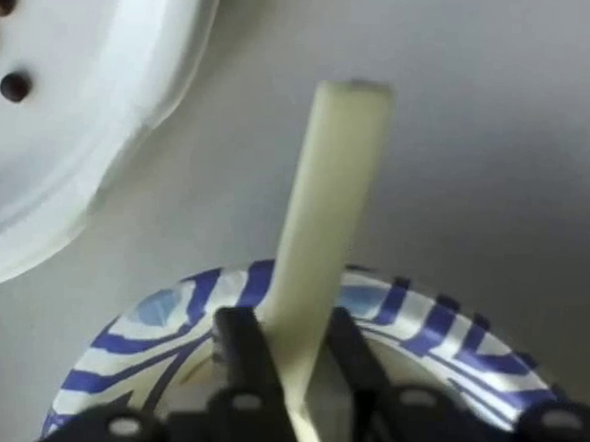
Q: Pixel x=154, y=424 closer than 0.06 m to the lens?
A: Nope.
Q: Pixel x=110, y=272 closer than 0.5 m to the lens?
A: Yep.
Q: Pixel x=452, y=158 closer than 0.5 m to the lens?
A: Yep.
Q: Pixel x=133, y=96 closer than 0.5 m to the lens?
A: Yep.
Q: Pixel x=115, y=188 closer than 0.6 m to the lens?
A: Yep.
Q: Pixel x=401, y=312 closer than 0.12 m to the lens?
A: Nope.
